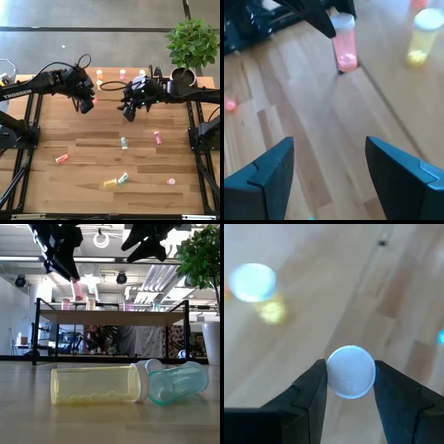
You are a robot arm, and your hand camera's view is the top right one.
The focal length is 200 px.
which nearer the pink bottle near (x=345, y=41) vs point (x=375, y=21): The pink bottle near (x=345, y=41).
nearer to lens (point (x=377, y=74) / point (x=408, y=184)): Point (x=408, y=184).
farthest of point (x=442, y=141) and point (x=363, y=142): Point (x=363, y=142).
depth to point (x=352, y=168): 0.36 meters.
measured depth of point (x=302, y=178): 0.36 meters.
